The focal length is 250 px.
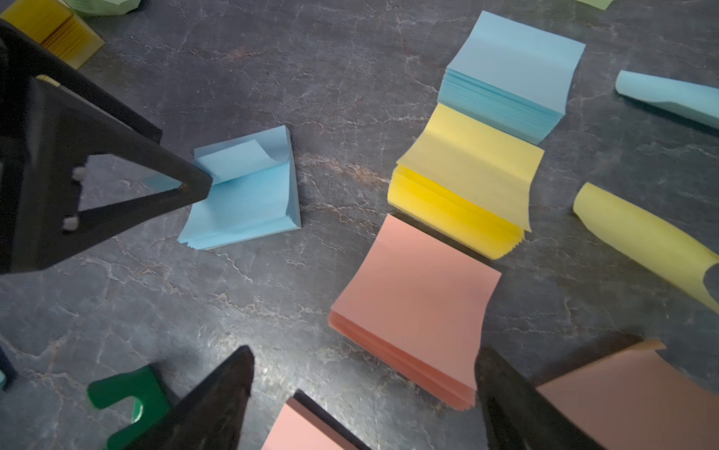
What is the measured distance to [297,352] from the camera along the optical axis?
16.4cm

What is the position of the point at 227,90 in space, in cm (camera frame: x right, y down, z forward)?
(-11.7, -10.5, 22.1)

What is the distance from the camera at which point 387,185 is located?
0.601ft

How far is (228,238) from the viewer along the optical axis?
176mm

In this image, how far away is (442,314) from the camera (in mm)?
143

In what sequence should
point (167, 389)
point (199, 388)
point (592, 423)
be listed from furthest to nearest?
1. point (167, 389)
2. point (592, 423)
3. point (199, 388)

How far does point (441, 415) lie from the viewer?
0.147 metres

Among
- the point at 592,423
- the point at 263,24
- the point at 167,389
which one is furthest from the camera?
the point at 263,24

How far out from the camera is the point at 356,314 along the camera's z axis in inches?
5.03

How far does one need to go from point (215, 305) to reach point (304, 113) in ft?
0.495

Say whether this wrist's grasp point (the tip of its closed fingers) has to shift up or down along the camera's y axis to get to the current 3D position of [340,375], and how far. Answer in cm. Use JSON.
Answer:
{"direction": "down", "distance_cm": 4.1}

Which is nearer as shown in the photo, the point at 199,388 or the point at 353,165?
the point at 199,388

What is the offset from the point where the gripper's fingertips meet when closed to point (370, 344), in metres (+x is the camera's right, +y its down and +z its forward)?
(0.004, 0.009, 0.032)

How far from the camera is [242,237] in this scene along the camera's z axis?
7.07 inches

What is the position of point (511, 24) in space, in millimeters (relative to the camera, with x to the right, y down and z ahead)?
(113, -136, 189)

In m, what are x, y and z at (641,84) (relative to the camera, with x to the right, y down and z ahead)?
(0.195, -0.087, 0.175)

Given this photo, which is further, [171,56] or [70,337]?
[171,56]

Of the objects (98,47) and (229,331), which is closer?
(229,331)

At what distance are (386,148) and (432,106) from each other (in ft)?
0.156

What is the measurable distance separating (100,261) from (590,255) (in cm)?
35.1

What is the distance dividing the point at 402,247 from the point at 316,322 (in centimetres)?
7.3

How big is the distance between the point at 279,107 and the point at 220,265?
0.415 feet

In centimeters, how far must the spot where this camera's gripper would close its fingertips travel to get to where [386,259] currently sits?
7.1

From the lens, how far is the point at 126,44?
0.250 metres

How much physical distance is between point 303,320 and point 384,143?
0.434ft

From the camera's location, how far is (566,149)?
0.573 ft

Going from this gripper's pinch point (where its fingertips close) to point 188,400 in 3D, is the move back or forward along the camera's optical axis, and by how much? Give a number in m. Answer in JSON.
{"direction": "back", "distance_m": 0.028}
